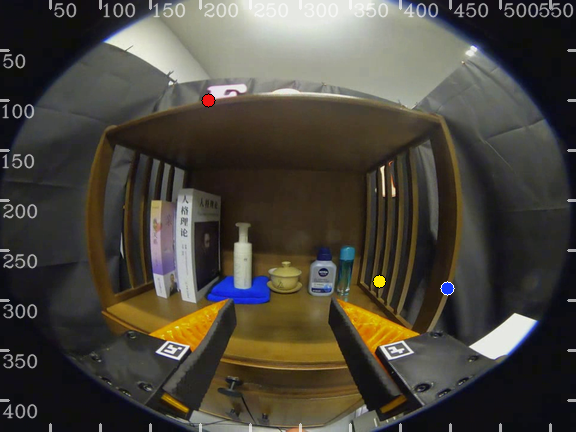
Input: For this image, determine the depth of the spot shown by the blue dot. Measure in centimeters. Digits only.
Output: 16.6
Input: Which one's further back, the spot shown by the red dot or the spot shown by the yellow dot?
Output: spot shown by the yellow dot
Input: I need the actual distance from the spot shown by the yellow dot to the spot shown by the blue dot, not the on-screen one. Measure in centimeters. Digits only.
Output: 22.8
